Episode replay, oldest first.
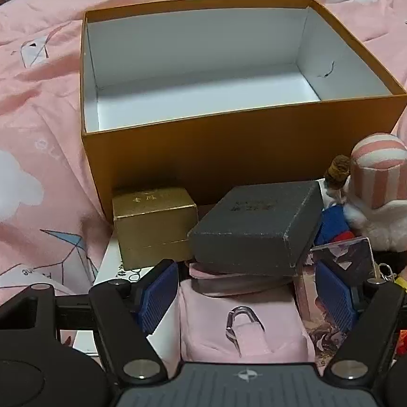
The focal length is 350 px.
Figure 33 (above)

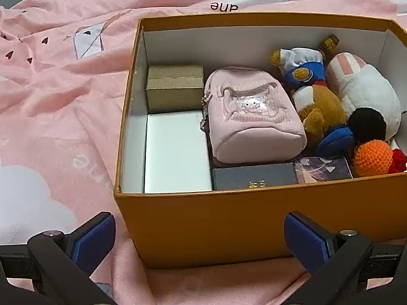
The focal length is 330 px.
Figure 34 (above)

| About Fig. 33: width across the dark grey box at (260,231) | 10.0 centimeters |
